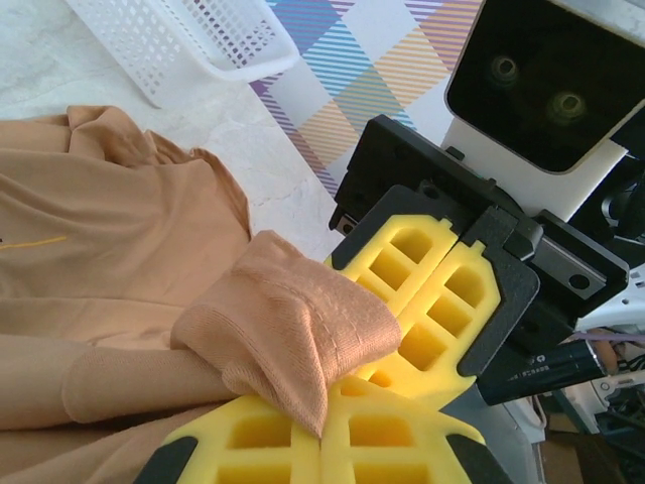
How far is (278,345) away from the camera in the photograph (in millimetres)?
76

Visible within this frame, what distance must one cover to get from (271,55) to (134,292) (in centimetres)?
41.1

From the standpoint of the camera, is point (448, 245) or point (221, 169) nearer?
point (448, 245)

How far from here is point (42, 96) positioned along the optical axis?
1.130 feet

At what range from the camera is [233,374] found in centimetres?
7.6

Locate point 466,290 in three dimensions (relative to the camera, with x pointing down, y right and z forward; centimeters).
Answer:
(1.4, 4.3, 11.5)

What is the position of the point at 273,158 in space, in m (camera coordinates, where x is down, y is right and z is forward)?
(-0.126, -0.064, 0.589)

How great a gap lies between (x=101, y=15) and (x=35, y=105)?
0.129 m

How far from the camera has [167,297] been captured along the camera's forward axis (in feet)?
1.129

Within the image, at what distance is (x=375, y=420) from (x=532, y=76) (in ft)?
0.300

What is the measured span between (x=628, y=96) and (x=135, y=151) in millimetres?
361

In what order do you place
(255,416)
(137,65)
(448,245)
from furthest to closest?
(137,65), (448,245), (255,416)

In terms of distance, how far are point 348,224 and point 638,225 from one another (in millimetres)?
157

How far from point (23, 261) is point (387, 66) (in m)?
0.567

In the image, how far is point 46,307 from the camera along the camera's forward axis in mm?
258

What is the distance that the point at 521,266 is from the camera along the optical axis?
0.114m

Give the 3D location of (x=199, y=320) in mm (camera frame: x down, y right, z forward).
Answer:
(17, -26, 87)

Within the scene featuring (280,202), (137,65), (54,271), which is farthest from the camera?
(280,202)

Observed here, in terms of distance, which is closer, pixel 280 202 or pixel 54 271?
pixel 54 271

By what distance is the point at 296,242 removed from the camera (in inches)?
20.97

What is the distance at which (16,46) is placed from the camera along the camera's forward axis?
0.348 metres

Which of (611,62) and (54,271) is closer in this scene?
(611,62)

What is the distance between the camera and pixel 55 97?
0.354m
